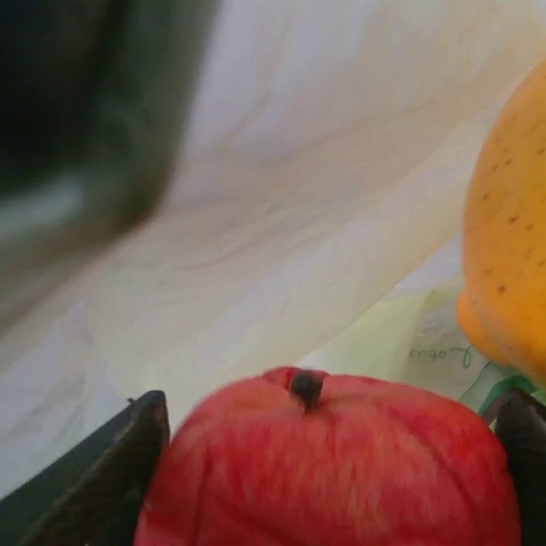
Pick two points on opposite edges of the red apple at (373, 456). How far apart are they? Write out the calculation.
Actual size ≈ 5.1 cm
Edges: (162, 456), (505, 456)
Size in pixels = 505 - 162 = 343 px
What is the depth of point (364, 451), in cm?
6.7
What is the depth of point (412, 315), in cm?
24.9
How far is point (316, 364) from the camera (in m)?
0.266
